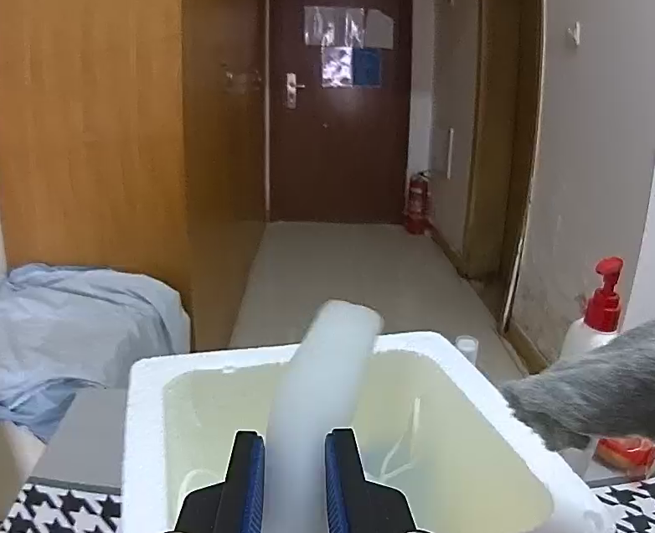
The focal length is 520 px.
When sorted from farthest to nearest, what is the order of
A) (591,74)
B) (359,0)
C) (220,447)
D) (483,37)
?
(359,0)
(483,37)
(591,74)
(220,447)

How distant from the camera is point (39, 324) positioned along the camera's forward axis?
1.117 m

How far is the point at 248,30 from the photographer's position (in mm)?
2497

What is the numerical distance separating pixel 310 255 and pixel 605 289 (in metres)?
2.910

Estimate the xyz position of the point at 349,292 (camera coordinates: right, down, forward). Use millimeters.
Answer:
(117, 138, 2708)

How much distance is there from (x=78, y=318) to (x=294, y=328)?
1.258m

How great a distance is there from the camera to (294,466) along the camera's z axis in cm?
12.2

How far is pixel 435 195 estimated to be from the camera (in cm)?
359.5

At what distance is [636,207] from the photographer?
1313 millimetres

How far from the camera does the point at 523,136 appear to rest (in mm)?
2320

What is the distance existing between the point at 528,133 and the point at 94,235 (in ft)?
5.927

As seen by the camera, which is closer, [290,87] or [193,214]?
[193,214]

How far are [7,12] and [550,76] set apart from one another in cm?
189.8

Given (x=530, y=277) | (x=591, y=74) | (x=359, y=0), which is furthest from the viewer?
(x=359, y=0)

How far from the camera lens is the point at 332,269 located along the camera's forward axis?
3.032 m

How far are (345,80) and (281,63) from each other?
1.571 feet

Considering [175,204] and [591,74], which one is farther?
[591,74]

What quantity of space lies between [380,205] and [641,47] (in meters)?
2.784

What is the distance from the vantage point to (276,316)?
7.889 feet

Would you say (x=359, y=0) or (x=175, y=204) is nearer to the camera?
(x=175, y=204)

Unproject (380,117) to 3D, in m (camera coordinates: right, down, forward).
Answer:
(0.402, -1.107, 3.721)

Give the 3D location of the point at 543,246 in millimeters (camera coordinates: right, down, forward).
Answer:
(866, -91, 1947)

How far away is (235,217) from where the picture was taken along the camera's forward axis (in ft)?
7.512
